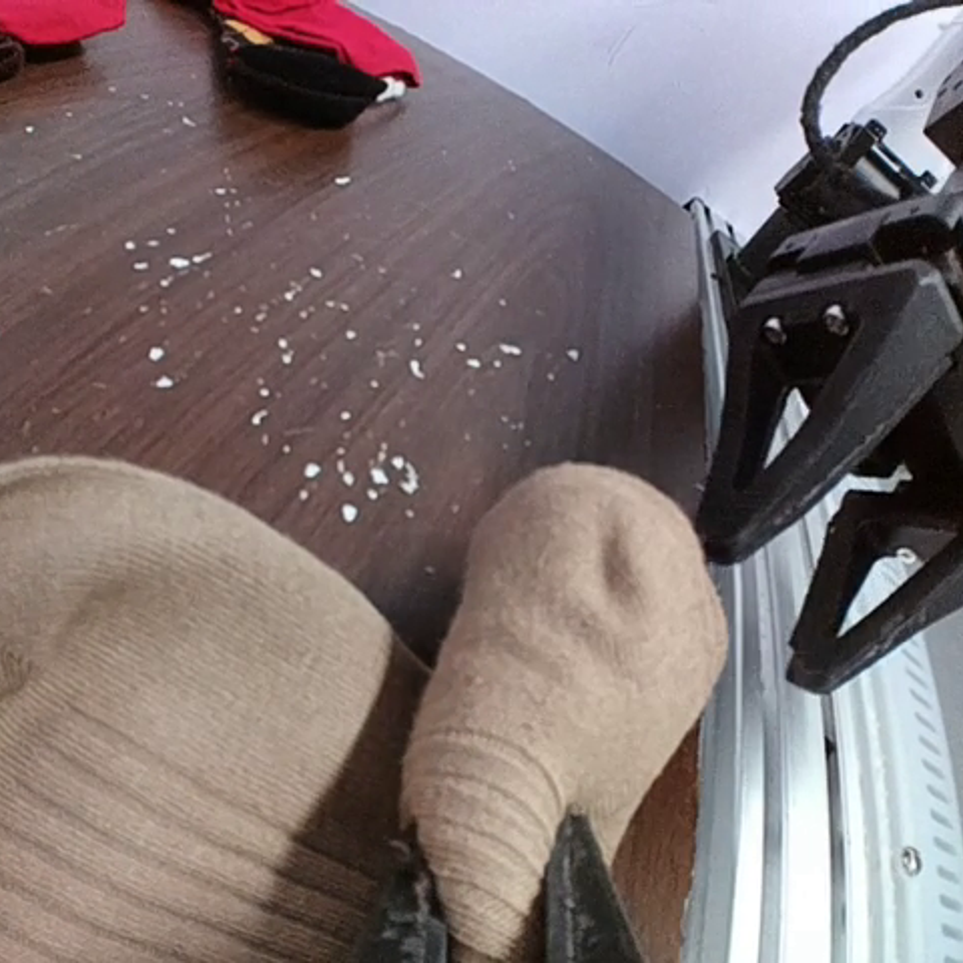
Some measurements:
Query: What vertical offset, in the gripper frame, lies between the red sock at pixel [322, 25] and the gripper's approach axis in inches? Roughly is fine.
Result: 8 up
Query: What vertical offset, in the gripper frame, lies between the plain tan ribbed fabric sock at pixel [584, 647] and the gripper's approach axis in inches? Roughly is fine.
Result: 1 up
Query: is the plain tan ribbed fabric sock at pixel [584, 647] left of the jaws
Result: no
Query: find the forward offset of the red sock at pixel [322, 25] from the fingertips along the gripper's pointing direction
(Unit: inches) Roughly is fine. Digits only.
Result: 13
